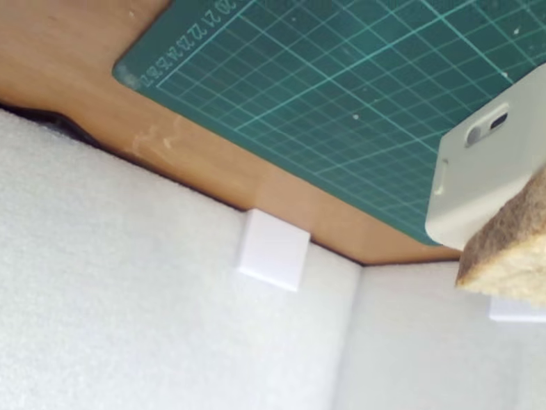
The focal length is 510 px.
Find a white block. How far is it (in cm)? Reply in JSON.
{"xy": [273, 240], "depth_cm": 54.6}
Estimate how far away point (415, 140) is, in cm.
33.1
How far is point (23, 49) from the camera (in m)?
0.341
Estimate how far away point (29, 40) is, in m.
0.328
